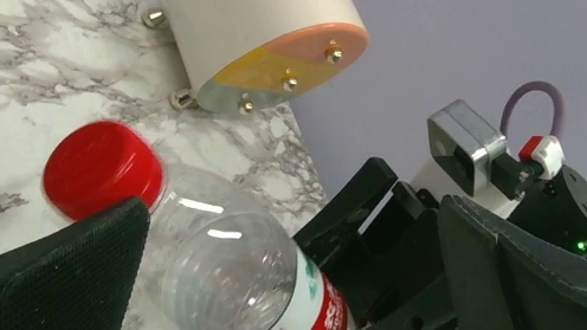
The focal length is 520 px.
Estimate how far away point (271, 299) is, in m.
0.210
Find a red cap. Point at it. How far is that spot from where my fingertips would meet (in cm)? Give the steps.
Where the fingertips would meet: at (290, 206), depth ≈ 14.9 cm
Red cap: at (103, 170), depth ≈ 14.3 cm
Forward = object depth - fingertip depth = 14.3 - 14.9 = -0.6 cm
Right of the fingertips ≈ -5.2 cm
Down from the fingertips ≈ -1.1 cm
Total distance = √(forward² + right² + down²) = √((-0.6)² + (-5.2)² + (-1.1)²) = 5.3 cm
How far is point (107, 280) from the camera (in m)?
0.123
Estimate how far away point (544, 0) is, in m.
0.805
